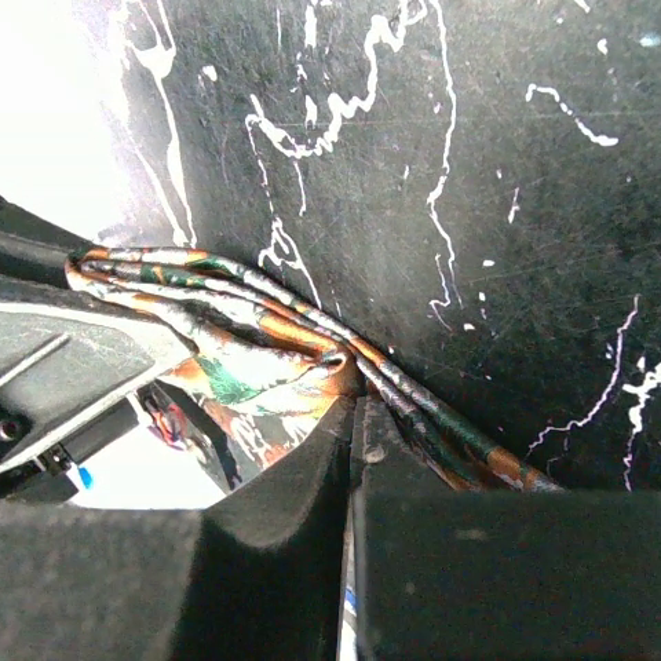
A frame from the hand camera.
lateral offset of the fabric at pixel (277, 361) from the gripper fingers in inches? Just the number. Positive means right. -0.7
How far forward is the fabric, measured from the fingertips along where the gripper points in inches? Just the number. 0.3
